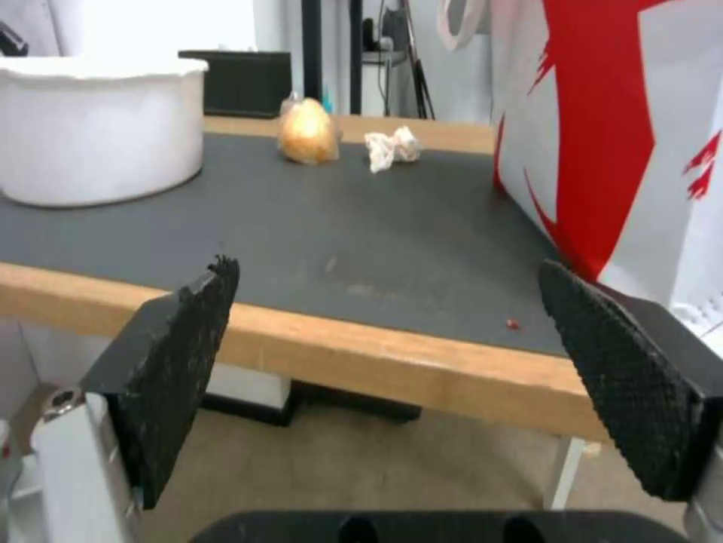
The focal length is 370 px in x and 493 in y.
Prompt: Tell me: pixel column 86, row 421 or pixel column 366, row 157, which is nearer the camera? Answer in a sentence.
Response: The nearer to the camera, of pixel column 86, row 421 and pixel column 366, row 157, is pixel column 86, row 421.

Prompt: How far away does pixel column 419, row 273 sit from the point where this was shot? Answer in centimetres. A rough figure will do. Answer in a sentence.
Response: The estimated depth of pixel column 419, row 273 from the camera is 27 centimeters.

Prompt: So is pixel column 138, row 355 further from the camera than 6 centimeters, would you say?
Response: Yes.

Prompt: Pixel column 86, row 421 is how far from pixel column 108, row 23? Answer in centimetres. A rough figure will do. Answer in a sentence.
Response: distance from pixel column 108, row 23 to pixel column 86, row 421 is roughly 109 centimeters

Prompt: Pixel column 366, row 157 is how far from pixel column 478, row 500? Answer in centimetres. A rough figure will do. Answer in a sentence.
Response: The direct distance between pixel column 478, row 500 and pixel column 366, row 157 works out to 86 centimeters.

